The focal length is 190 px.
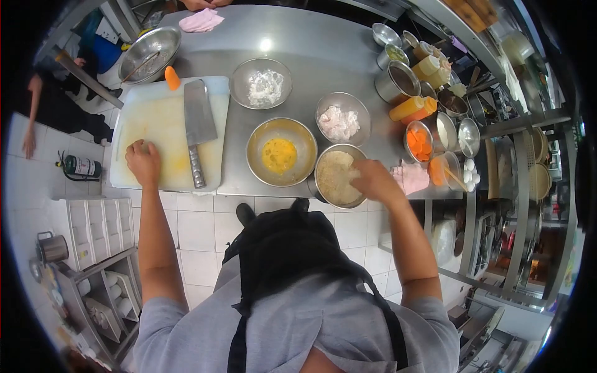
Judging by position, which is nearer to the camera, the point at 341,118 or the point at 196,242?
the point at 341,118

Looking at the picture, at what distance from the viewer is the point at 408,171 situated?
0.589m

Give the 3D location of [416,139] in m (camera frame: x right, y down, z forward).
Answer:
(0.429, -0.161, 0.592)

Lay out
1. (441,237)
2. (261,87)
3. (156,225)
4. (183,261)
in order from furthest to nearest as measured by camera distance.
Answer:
(183,261) > (441,237) > (261,87) > (156,225)

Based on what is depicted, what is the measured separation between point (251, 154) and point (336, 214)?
112.7cm

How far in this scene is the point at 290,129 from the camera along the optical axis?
48.8 cm

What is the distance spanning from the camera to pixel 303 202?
1357 mm

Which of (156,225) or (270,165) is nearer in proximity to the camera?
(156,225)

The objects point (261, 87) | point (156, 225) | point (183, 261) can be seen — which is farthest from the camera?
point (183, 261)

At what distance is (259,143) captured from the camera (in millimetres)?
473

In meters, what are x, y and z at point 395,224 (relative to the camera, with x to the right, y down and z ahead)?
(0.194, 0.081, 0.342)

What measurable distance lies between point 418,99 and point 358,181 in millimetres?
387

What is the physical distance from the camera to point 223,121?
1.511ft

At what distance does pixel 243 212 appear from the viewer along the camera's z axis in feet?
4.248

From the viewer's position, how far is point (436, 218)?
3.564 feet

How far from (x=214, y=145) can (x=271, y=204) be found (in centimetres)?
95.9

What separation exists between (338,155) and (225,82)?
38.3 cm

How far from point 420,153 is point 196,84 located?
2.572 feet

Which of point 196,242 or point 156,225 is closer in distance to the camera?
point 156,225

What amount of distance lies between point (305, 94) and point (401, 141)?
0.389 m

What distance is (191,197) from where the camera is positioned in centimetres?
124.4

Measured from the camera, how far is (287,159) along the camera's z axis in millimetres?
514

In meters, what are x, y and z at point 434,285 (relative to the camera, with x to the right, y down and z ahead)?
(0.280, 0.210, 0.277)
